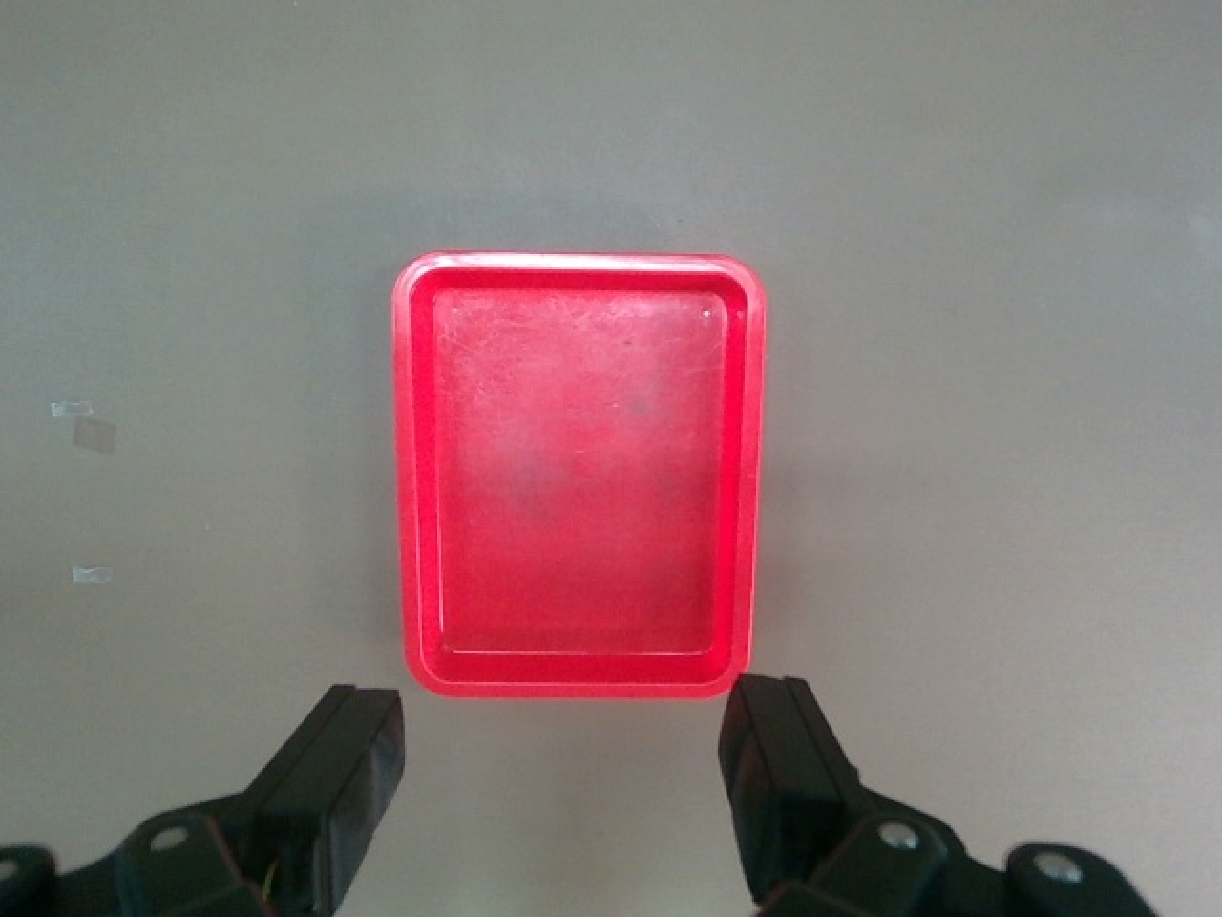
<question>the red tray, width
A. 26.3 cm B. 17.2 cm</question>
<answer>A</answer>
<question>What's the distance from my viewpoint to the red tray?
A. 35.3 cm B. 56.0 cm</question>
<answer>B</answer>
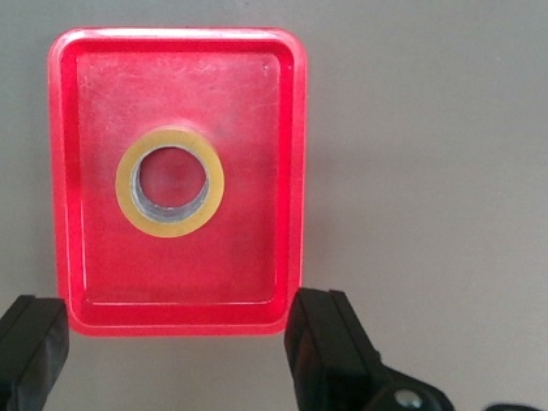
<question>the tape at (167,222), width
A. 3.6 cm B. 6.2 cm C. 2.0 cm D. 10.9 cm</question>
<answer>D</answer>
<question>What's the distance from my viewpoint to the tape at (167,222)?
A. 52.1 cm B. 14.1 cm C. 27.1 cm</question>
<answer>A</answer>
